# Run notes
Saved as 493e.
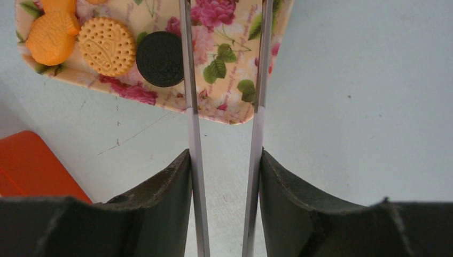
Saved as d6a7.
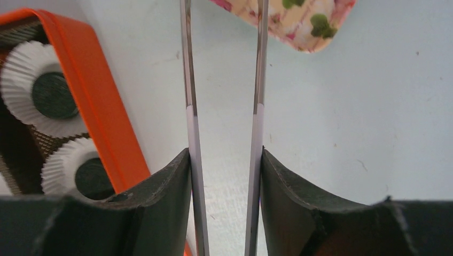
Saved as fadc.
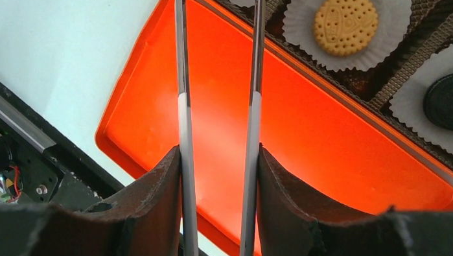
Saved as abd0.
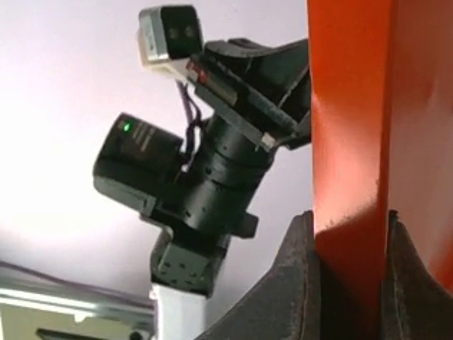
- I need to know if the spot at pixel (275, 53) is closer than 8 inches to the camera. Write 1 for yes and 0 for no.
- 0
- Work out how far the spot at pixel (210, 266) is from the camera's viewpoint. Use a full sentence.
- The z-distance from the camera to the spot at pixel (210, 266) is 21.3 inches.
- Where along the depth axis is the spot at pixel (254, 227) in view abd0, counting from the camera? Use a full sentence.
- The z-distance from the camera to the spot at pixel (254, 227) in view abd0 is 20.8 inches.
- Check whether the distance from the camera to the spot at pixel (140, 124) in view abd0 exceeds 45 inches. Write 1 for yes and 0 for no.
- 0
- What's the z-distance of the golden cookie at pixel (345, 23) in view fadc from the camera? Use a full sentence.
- Seen from the camera, the golden cookie at pixel (345, 23) in view fadc lies at a depth of 8.6 inches.
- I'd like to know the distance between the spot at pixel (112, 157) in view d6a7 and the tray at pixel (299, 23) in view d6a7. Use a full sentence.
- From the spot at pixel (112, 157) in view d6a7 to the tray at pixel (299, 23) in view d6a7 it is 8.3 inches.
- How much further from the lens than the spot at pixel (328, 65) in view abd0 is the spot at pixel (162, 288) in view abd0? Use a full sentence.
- How much farther the spot at pixel (162, 288) in view abd0 is than the spot at pixel (328, 65) in view abd0 from the camera: 19.6 inches.
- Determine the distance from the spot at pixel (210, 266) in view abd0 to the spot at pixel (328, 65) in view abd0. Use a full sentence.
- The spot at pixel (210, 266) in view abd0 and the spot at pixel (328, 65) in view abd0 are 18.1 inches apart.
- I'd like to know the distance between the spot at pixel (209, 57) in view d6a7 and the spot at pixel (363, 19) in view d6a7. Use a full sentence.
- Measured point to point, the spot at pixel (209, 57) in view d6a7 and the spot at pixel (363, 19) in view d6a7 are 5.9 inches apart.
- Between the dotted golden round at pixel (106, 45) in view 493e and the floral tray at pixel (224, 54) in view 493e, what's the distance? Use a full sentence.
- The dotted golden round at pixel (106, 45) in view 493e and the floral tray at pixel (224, 54) in view 493e are 3.9 inches apart.
